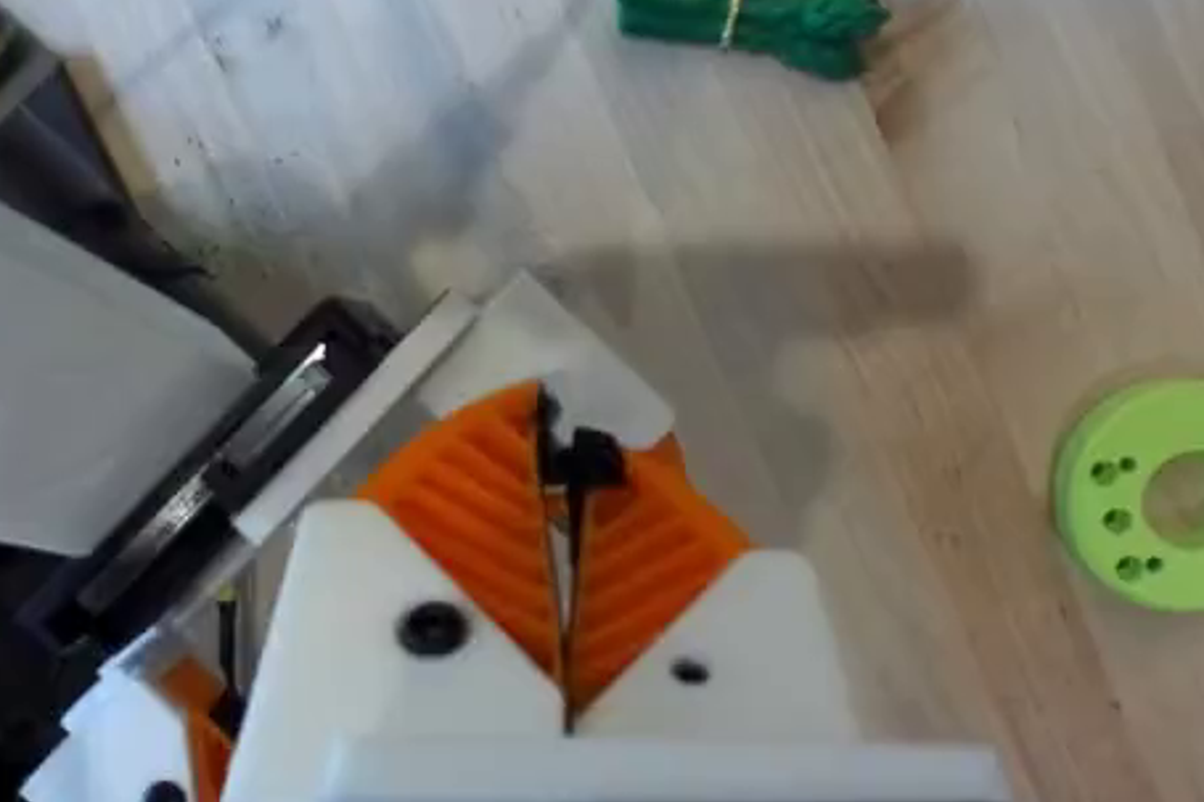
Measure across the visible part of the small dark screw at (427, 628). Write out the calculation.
True size ~ 1.0 cm
Endpoints: (398, 628), (469, 628)
Size in pixels = 469 - 398 = 71 px
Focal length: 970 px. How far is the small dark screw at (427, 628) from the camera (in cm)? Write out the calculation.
Depth = focal length * true size / size in pixels = 970 * 1.0 / 71 = 13.7 cm
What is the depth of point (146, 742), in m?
0.234
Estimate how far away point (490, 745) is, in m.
0.110
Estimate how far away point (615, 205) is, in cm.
38.6
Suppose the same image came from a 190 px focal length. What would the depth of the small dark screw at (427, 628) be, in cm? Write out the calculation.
Depth = focal length * true size / size in pixels = 190 * 1.0 / 71 = 2.7 cm
